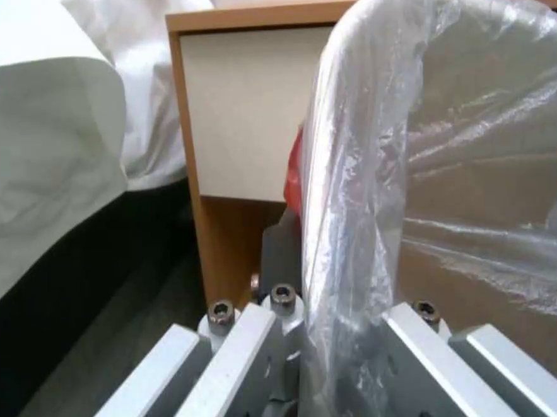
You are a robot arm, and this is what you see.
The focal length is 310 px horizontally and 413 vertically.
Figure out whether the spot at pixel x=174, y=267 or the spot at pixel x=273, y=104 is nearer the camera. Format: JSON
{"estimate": "spot at pixel x=273, y=104"}

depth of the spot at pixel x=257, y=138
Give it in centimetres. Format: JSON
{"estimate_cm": 34.9}

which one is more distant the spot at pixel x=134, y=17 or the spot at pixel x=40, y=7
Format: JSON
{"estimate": "spot at pixel x=134, y=17"}

